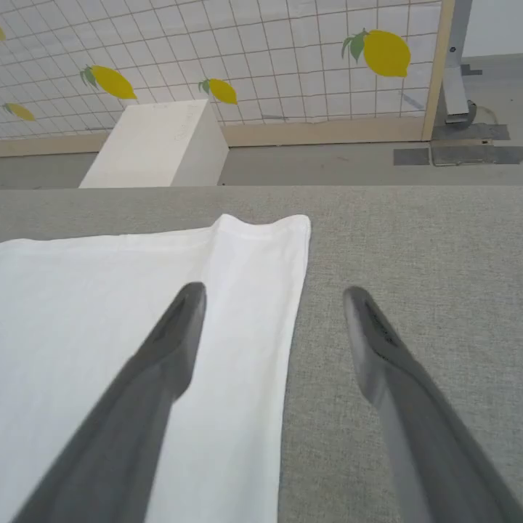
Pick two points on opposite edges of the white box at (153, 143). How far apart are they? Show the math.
True size ~ 27.3 cm
Endpoints: (104, 144), (225, 142)
Apparent size = sqrt((225 - 104)**2 + (144 - 142)**2) = 121 px
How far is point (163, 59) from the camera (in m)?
0.729
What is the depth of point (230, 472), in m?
0.188
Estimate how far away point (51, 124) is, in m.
0.971
